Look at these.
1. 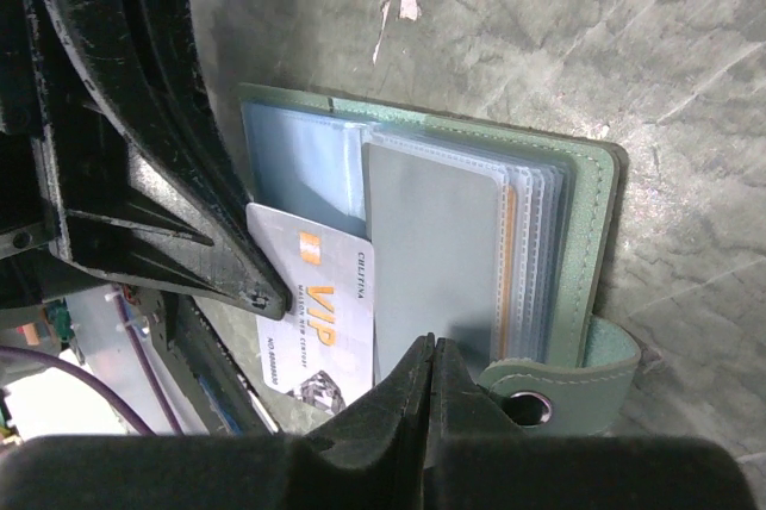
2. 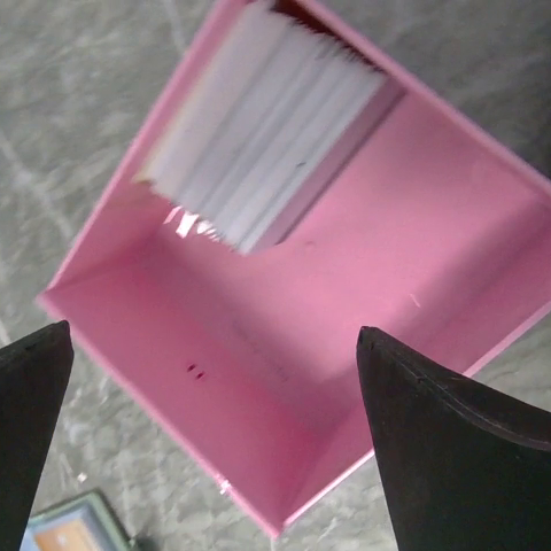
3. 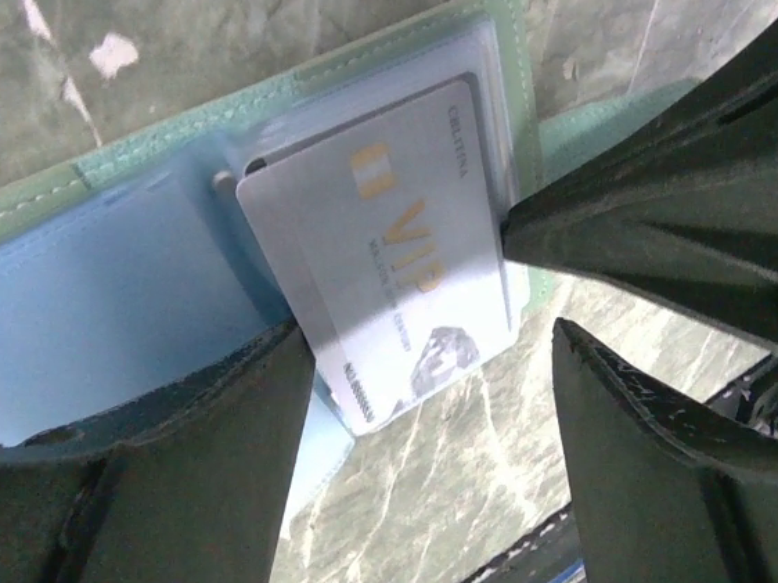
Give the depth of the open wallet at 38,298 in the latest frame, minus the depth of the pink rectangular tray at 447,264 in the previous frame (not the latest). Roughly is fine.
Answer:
-114 mm
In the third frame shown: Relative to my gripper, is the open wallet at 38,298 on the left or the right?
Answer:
left
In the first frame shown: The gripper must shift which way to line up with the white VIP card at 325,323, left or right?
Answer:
left
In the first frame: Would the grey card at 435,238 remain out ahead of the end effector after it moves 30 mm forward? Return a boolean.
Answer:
false
